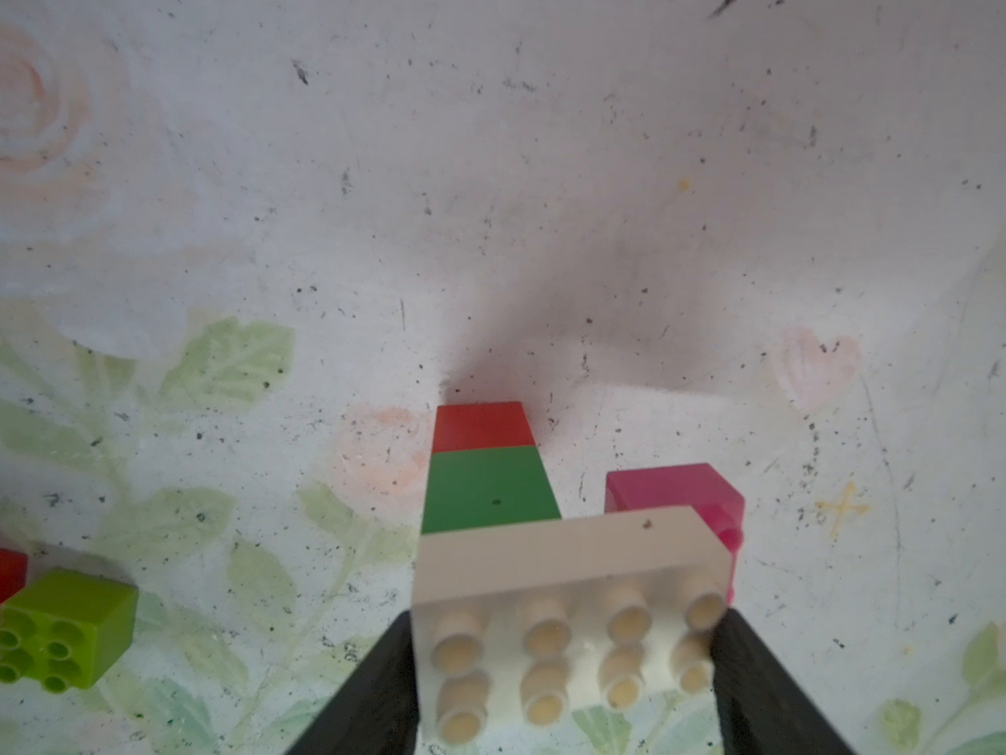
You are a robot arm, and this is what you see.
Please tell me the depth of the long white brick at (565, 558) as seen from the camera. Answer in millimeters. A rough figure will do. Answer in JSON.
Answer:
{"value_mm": 88}
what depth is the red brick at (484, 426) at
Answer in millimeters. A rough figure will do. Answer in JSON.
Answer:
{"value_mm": 155}
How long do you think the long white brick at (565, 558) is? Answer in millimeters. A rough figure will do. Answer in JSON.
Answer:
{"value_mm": 59}
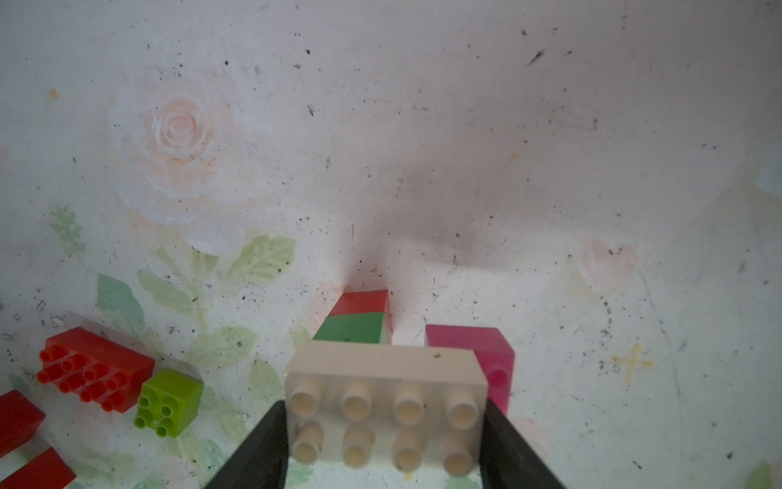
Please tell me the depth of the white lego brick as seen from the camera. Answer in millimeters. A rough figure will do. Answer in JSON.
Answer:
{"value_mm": 81}
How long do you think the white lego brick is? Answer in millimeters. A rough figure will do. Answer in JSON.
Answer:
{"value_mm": 58}
